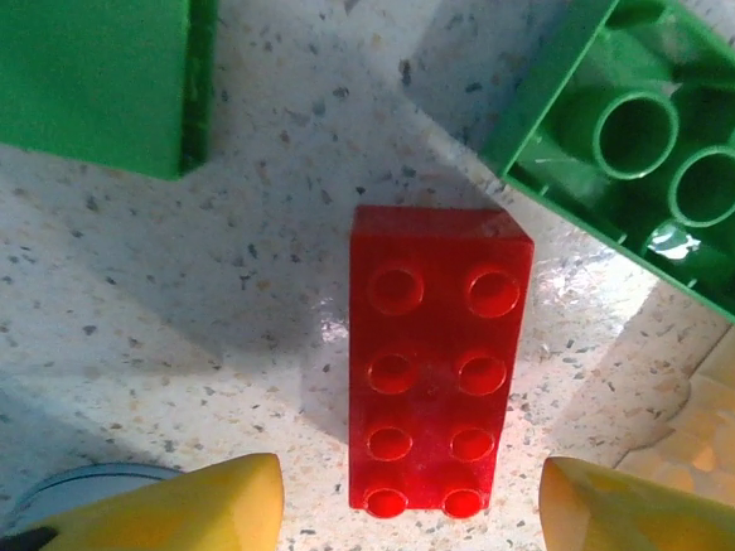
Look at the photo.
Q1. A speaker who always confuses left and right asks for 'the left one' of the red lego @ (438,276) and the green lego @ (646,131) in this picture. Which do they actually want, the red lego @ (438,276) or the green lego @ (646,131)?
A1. the green lego

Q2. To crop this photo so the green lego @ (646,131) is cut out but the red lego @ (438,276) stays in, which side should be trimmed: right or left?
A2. right

